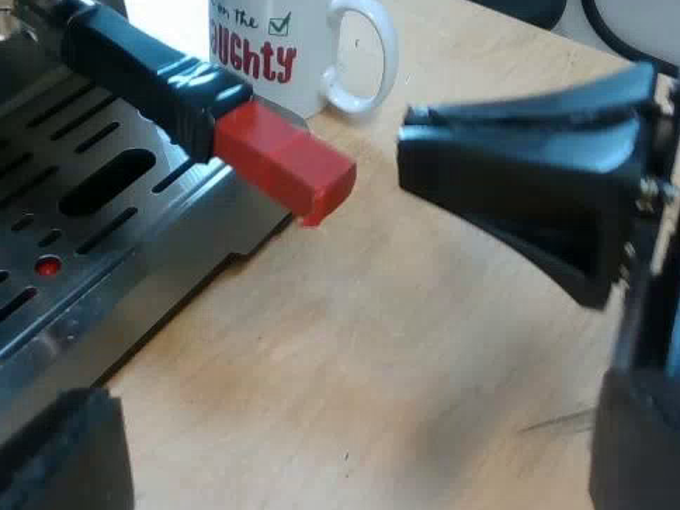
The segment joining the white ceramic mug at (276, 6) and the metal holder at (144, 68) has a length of 20 centimetres.
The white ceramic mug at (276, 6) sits 47 centimetres from the camera.
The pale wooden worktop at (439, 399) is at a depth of 40 centimetres.
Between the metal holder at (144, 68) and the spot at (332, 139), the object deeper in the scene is the spot at (332, 139).
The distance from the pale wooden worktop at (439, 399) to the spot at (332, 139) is 19 centimetres.
